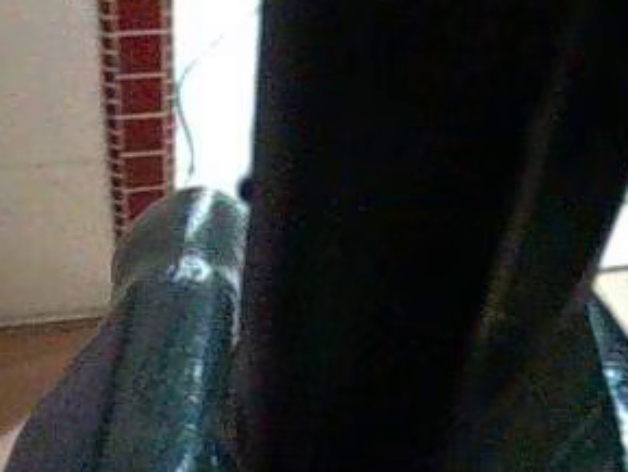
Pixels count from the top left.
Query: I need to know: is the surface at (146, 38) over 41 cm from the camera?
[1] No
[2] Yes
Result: 2
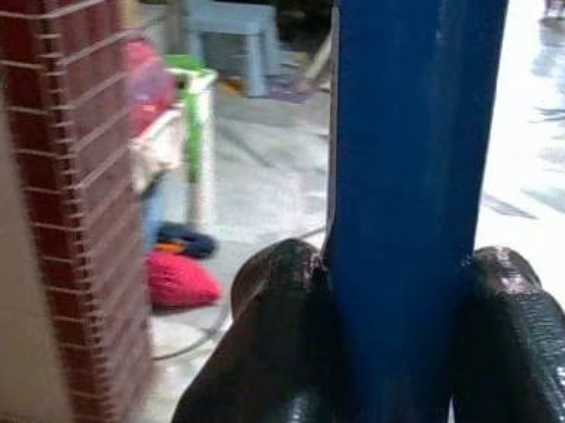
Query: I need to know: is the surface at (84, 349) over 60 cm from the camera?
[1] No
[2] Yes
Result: 2
